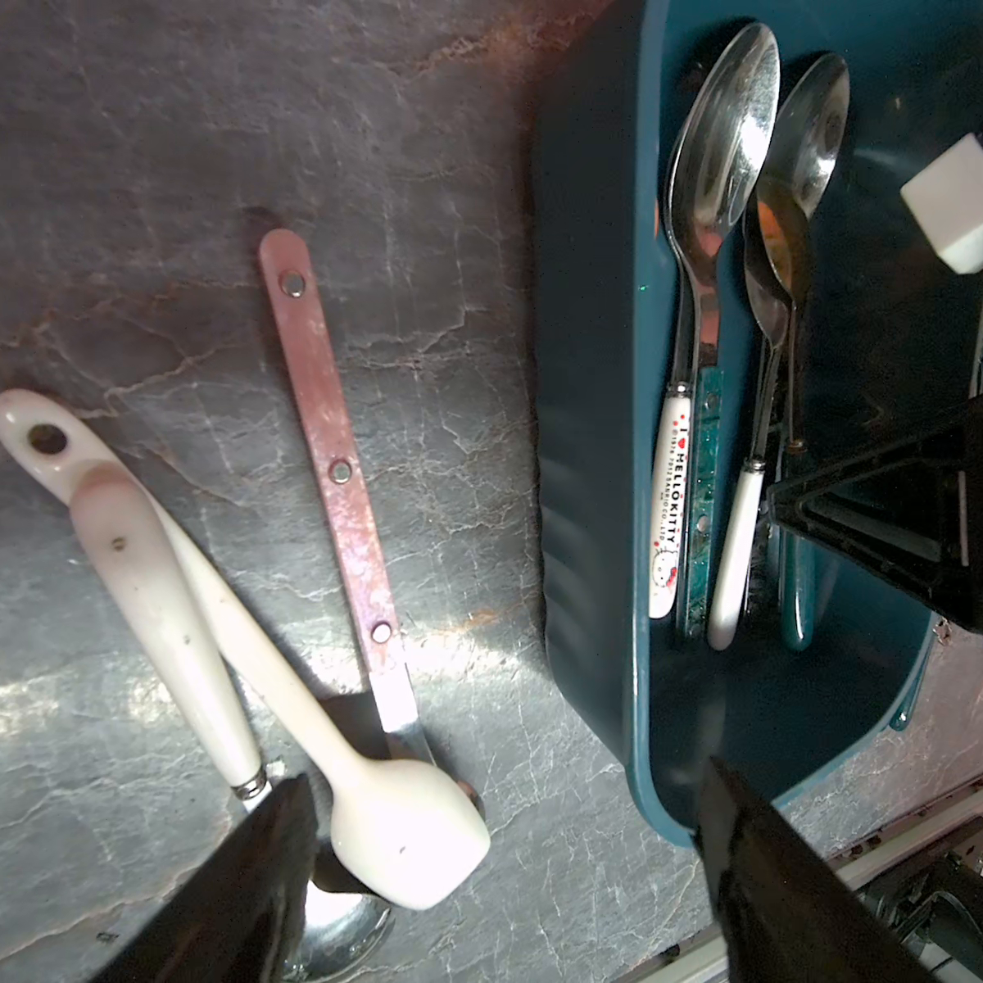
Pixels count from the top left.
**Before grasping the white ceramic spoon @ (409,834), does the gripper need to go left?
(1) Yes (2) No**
1

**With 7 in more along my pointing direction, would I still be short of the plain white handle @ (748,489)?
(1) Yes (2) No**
2

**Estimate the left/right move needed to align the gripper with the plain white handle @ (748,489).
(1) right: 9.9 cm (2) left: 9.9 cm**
1

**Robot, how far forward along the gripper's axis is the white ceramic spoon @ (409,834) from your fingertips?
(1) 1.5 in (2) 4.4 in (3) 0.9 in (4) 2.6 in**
1

